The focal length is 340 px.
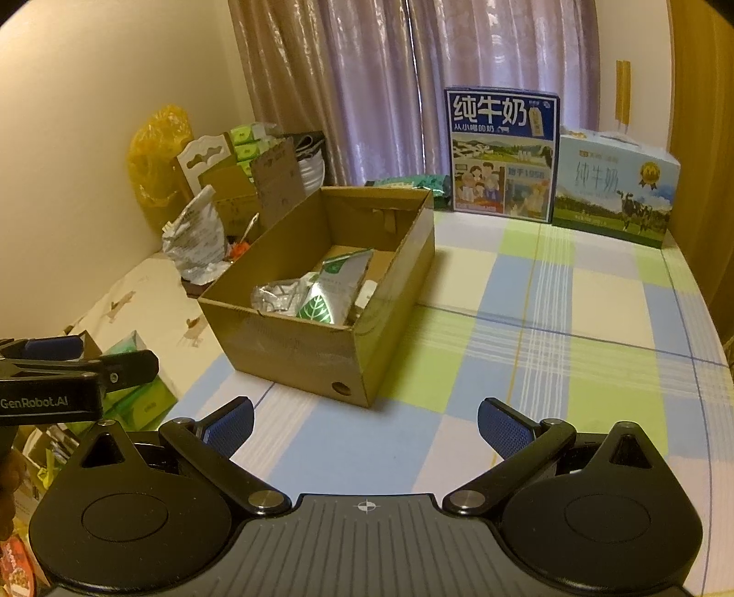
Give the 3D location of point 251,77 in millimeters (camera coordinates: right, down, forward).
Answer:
(-710, -1510, 1695)

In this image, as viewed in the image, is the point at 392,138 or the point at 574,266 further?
the point at 392,138

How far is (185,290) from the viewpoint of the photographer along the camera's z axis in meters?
1.150

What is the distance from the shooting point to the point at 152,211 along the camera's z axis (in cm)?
145.2

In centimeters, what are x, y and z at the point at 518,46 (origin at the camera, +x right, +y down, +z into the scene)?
(67.9, -119.2, 104.3)

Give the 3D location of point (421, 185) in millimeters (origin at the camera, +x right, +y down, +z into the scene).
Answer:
(129, -295, 723)

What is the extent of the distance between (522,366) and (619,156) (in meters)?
0.477

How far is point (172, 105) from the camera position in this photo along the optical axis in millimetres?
1308

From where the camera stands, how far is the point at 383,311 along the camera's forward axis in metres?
0.381

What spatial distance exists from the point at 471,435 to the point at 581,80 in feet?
5.158

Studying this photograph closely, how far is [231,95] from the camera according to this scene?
5.831 ft

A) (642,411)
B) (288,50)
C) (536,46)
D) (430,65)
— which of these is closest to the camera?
(642,411)

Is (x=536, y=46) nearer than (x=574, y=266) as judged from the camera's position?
No

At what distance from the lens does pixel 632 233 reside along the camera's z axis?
1.778 ft

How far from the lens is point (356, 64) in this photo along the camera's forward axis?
138.0 cm

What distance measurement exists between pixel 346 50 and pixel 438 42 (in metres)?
0.468

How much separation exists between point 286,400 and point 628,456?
0.388 m

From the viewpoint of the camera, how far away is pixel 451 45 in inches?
45.73

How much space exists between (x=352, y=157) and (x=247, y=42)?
1.081 metres

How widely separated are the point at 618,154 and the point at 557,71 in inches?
39.69

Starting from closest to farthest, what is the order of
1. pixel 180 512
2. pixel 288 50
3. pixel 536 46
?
pixel 180 512 < pixel 536 46 < pixel 288 50

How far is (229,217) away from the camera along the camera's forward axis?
1.272 m

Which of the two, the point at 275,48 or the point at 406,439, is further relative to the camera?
the point at 275,48
